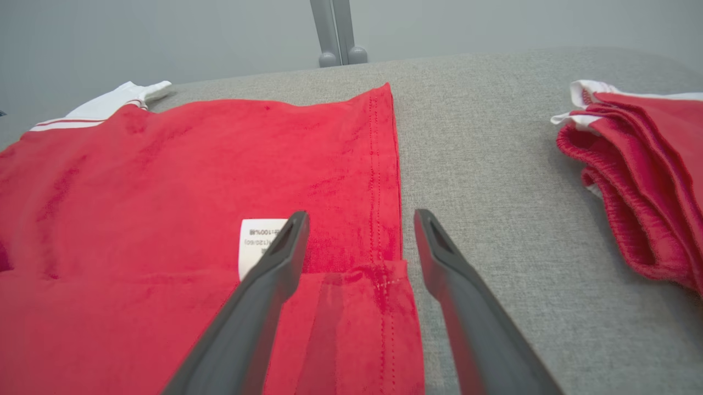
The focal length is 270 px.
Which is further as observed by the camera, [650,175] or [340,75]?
[340,75]

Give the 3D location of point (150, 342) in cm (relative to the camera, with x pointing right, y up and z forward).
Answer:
(-9.6, -7.0, 12.5)

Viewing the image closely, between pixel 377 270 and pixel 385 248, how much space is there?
0.015 m

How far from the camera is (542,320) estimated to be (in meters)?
0.127

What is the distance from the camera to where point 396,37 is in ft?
1.743

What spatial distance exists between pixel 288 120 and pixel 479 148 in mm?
151

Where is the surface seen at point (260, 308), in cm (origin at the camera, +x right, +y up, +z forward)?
(-2.3, -2.9, 6.9)

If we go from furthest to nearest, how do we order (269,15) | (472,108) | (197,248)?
(269,15) > (472,108) > (197,248)

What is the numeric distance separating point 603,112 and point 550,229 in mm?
72

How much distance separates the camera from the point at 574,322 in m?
0.125

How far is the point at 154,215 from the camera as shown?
18.2 centimetres

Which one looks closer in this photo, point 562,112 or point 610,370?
point 610,370

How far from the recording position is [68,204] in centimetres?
20.1

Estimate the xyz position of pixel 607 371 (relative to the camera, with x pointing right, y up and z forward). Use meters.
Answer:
(0.114, -0.078, 0.113)

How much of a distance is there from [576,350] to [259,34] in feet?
2.033

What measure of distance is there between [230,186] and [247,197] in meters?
0.018

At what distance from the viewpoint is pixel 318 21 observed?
0.512 metres

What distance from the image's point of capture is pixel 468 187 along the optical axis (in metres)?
0.173

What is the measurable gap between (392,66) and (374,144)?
13.1 cm

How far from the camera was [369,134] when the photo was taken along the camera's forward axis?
20.3 cm

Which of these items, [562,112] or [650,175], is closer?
[650,175]

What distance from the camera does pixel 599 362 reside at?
11.5 cm

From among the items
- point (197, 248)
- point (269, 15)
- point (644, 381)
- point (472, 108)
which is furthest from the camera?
point (269, 15)
